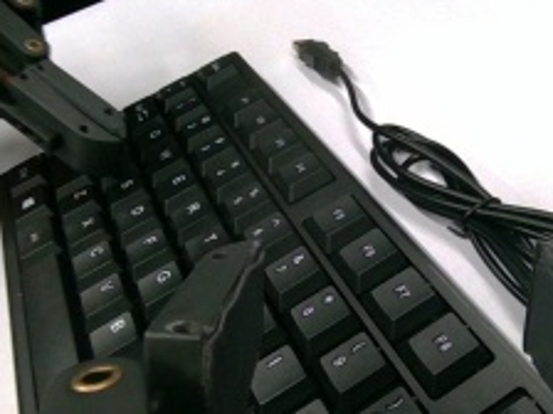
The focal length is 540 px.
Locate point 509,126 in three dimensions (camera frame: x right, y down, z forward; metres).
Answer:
(0.094, -0.032, 0.208)

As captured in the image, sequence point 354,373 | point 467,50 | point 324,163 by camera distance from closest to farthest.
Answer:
point 354,373 → point 324,163 → point 467,50

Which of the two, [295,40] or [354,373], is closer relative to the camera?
[354,373]

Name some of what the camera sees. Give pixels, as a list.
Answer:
- coiled cable [487,208]

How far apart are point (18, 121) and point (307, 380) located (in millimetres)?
141

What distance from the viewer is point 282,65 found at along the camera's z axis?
11.42 inches

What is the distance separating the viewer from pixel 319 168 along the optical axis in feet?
0.63

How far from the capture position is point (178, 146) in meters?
0.23

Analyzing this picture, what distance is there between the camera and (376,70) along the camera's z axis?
263 mm

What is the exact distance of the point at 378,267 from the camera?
0.15 m

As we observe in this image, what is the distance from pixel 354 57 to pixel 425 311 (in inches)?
6.73

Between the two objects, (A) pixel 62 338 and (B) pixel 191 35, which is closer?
(A) pixel 62 338

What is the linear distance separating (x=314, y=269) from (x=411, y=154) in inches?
2.94

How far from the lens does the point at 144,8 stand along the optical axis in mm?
390

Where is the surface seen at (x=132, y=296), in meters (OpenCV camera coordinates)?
(-0.047, 0.030, 0.184)

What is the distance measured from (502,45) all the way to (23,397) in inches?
9.47

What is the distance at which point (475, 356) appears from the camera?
12.7 cm

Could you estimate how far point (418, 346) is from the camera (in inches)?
5.21
